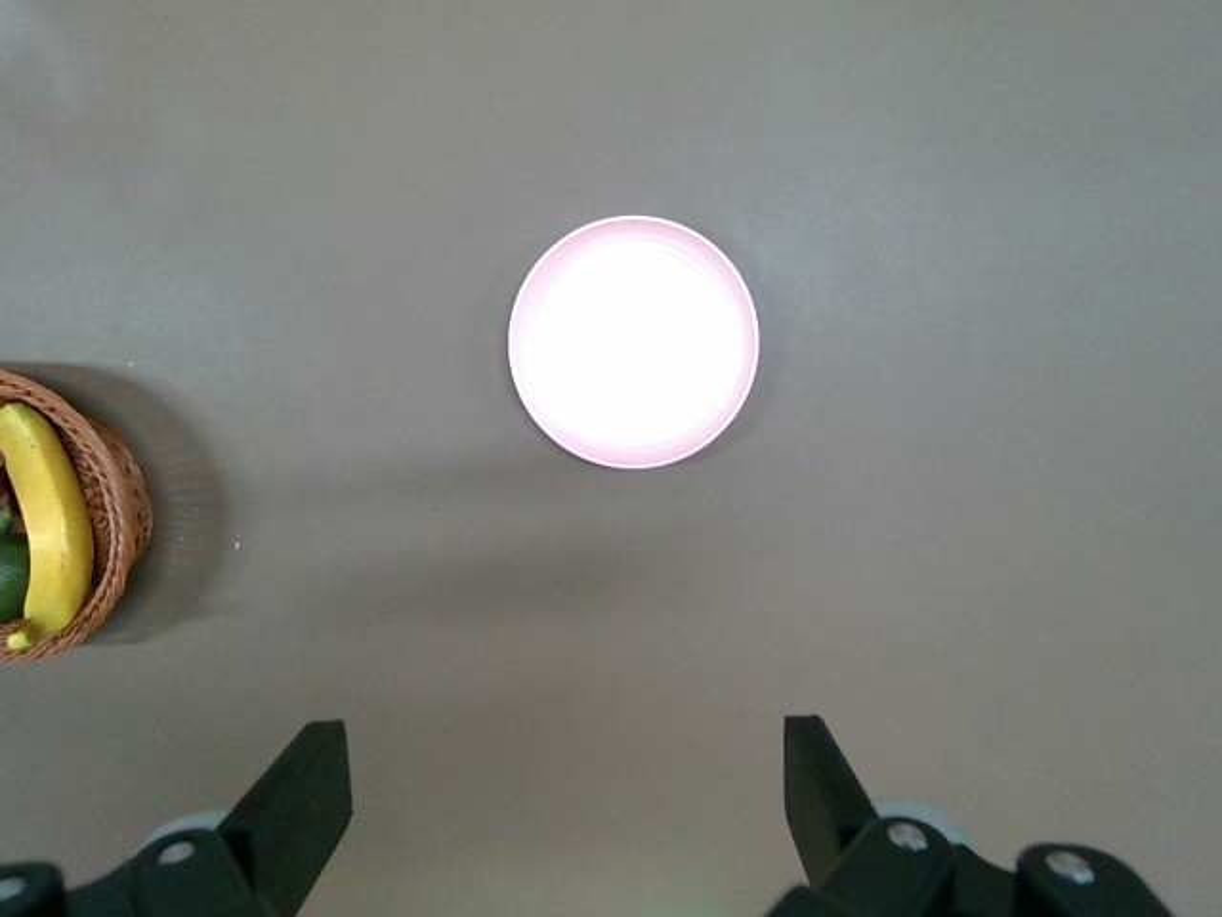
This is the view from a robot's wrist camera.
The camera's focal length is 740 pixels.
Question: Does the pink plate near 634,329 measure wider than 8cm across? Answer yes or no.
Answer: yes

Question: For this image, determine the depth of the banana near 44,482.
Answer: I'd say 59.0cm.

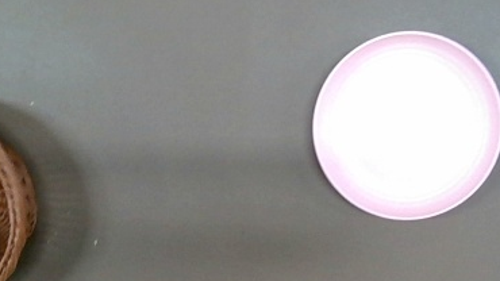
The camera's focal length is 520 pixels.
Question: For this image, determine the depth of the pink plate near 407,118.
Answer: I'd say 55.9cm.

